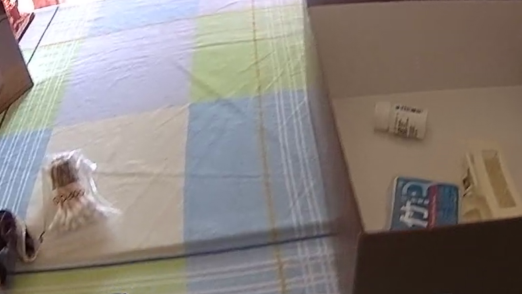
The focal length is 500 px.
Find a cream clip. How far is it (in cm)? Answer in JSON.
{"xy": [489, 181], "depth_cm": 36.3}
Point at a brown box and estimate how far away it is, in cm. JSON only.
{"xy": [495, 282], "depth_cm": 27.9}
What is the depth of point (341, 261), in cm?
31.9
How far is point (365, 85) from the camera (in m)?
0.463
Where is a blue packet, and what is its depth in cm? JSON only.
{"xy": [423, 203], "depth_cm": 34.8}
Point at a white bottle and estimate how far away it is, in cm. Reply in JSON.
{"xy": [400, 119], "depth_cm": 41.6}
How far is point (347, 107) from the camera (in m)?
0.463
